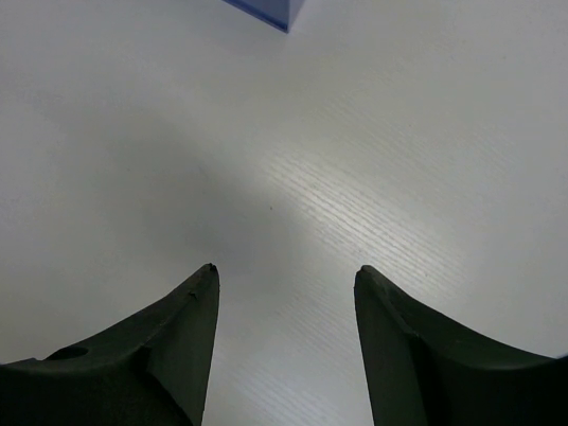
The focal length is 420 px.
(1) How far into the scene is pixel (x=562, y=38), counting from the camera in cm? Just the number.
Solution: 33.3
(2) How far does pixel (x=25, y=224) sit from pixel (x=60, y=193) in cm? Just the number.
Solution: 3.8
(3) So how far is pixel (x=461, y=43) from pixel (x=501, y=173) in cm? Just the number.
Solution: 11.1
(4) How far from the camera would you say pixel (x=60, y=193) is in cm? Just the number.
Solution: 33.8
(5) I want to know how far pixel (x=464, y=256) is from pixel (x=562, y=38). Use cm. Just the number.
Solution: 19.7
